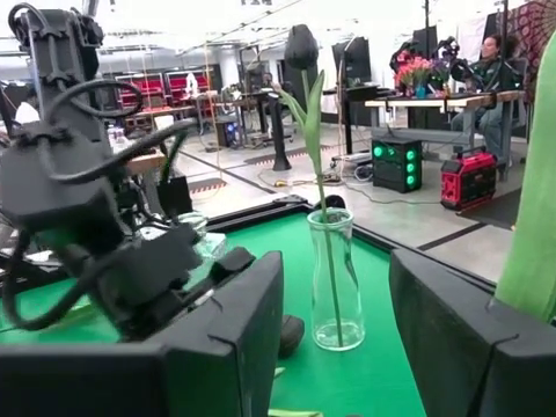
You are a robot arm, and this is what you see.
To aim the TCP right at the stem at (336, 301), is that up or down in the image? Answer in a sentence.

Shift down, then it points at the stem at (336, 301).

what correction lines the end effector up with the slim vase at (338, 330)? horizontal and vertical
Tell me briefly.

1.3 inches right and 8.0 inches down.

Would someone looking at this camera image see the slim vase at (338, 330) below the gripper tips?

Yes.

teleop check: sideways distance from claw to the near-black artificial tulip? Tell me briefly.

For the near-black artificial tulip: 0.2 inches left.

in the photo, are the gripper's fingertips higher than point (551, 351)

Yes.

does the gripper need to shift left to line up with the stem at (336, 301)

No

